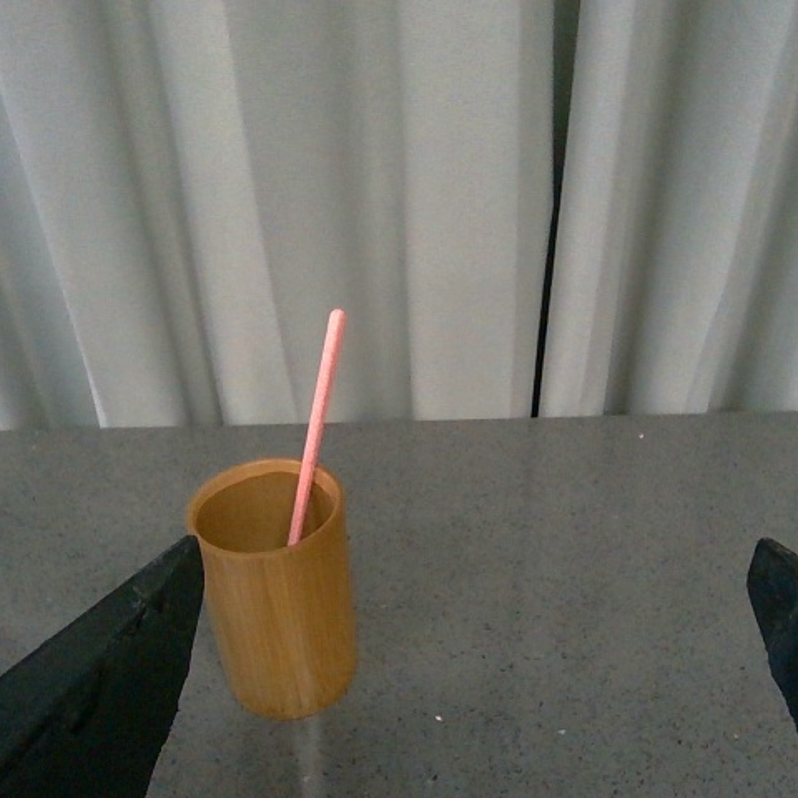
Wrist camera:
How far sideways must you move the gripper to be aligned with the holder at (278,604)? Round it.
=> Left 7 centimeters
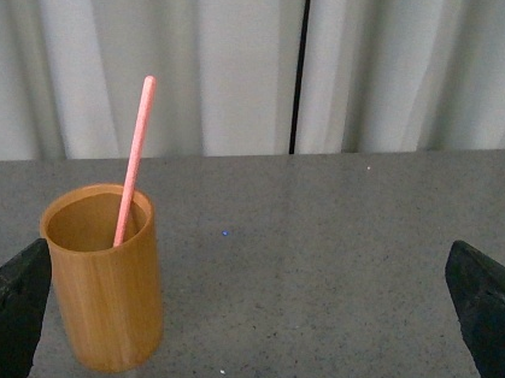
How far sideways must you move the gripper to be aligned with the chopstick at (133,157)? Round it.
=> Left 6 centimeters
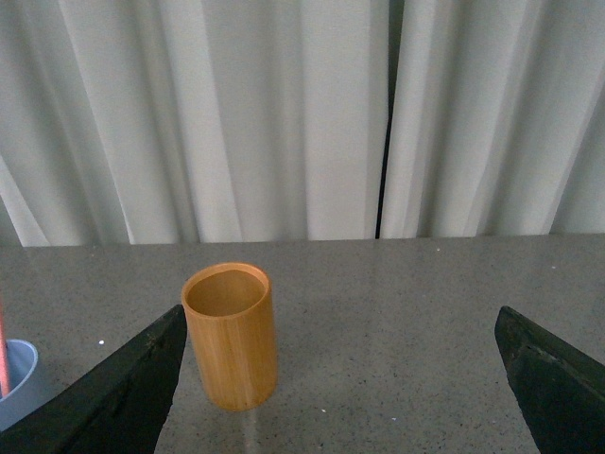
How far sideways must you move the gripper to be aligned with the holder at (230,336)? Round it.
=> Left 7 centimeters
